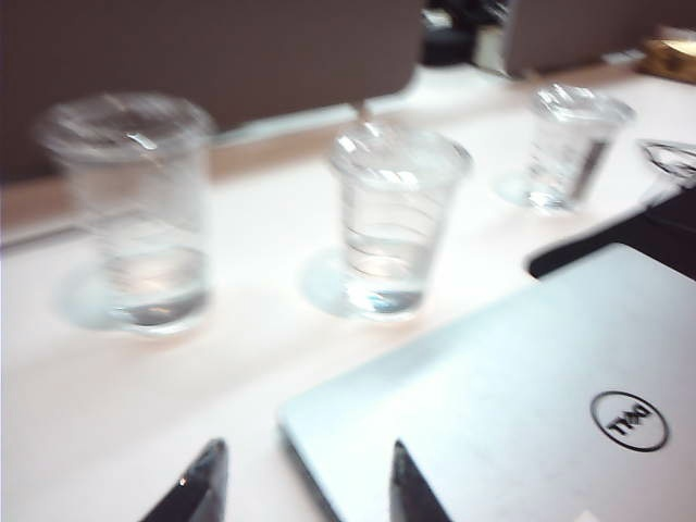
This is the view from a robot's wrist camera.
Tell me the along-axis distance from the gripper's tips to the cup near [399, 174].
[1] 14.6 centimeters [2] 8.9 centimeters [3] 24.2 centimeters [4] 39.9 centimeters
3
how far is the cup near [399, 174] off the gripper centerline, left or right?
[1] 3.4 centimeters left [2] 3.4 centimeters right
2
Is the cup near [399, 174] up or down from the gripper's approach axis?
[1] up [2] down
2
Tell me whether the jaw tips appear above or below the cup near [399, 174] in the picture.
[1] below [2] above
1
